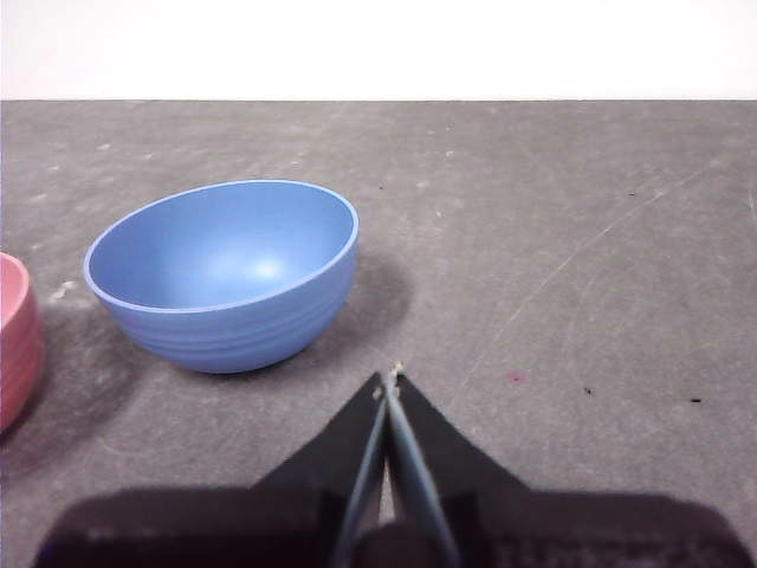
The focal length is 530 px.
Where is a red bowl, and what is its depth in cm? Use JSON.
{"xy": [14, 337], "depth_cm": 24.6}
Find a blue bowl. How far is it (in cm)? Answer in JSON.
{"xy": [226, 271], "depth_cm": 36.5}
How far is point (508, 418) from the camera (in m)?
0.273
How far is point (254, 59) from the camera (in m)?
0.765
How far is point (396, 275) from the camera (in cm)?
38.9
